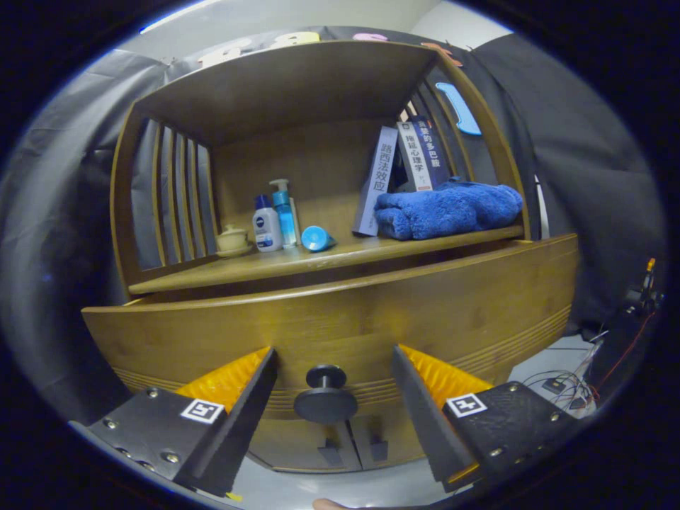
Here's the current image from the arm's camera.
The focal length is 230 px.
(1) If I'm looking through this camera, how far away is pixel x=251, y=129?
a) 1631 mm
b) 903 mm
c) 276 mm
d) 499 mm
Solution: d) 499 mm
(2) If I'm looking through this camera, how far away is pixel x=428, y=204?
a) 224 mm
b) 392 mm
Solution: a) 224 mm
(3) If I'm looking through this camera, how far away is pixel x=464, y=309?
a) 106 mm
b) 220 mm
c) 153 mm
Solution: c) 153 mm
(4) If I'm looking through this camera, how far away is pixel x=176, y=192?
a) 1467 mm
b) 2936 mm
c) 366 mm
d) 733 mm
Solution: c) 366 mm
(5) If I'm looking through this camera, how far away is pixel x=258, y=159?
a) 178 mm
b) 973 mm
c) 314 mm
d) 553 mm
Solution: d) 553 mm
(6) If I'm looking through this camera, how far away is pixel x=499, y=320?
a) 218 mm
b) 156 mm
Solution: b) 156 mm
